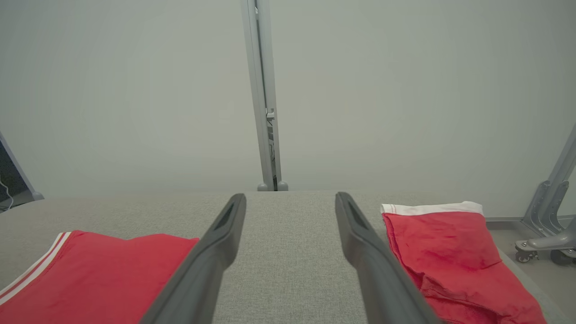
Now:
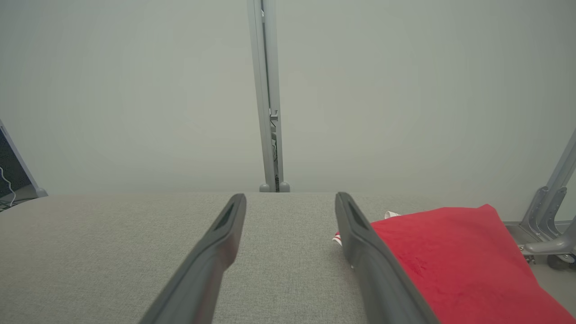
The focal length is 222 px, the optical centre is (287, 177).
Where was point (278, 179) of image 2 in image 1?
[276, 179]
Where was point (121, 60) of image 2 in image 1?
[115, 62]
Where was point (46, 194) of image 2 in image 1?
[42, 197]
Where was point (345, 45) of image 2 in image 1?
[341, 41]
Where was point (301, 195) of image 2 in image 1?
[298, 193]
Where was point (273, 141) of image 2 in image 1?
[271, 141]
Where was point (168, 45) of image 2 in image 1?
[161, 45]
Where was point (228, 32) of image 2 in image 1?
[222, 30]
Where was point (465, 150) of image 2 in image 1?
[465, 145]
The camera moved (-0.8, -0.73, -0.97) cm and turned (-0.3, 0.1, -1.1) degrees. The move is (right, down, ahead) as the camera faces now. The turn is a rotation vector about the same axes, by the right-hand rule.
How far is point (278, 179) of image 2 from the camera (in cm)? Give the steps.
Match in image 1: (276, 179)
Lens distortion: small
Without the rotation = (276, 179) rotated by (0.3, -0.1, 1.1) degrees = (276, 178)
Shift in x = 276 - 278 = -2 px, too small to triangulate
Depth by eye ≈ 82.1 cm
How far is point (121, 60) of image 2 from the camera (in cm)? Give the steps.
Match in image 1: (115, 62)
Lens distortion: small
Without the rotation = (115, 62) rotated by (0.3, -0.1, 1.1) degrees = (116, 57)
Shift in x = 116 - 121 = -5 px, too small to triangulate
Depth by eye ≈ 67.2 cm
